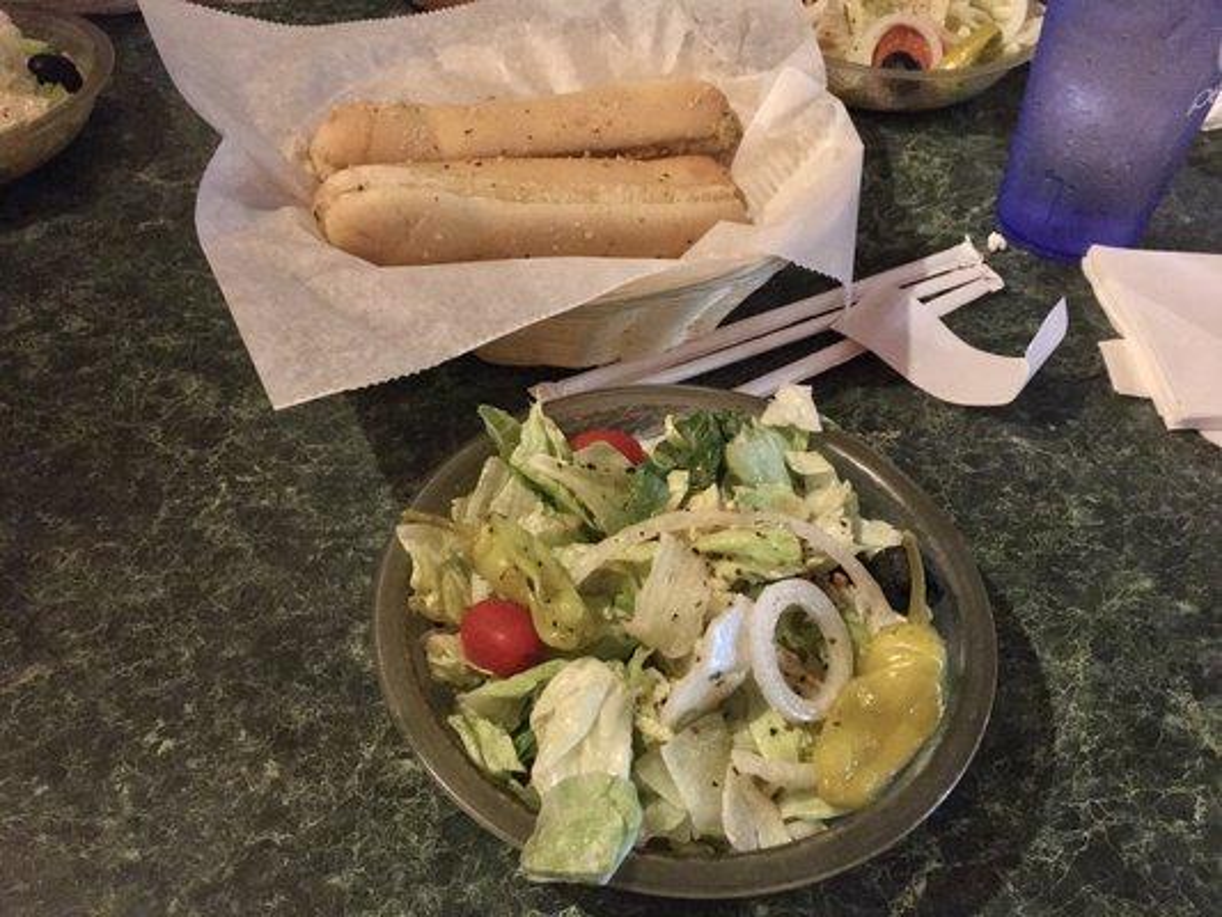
Work out how far the cherry tomato at 500,638 is from the camera's viewpoint. Answer: 507 millimeters
Can you tell how far the green salad at 672,636 is from the camera? Answer: 510 millimeters
Range to the white onion ring at 746,521? Answer: 531 millimeters
Which one is deeper in the image, the surface at 1,633 or the metal salad bowl at 723,867? Answer: the surface at 1,633
How far into the scene is the surface at 1007,452, counting from the camera? Answer: 651 millimeters
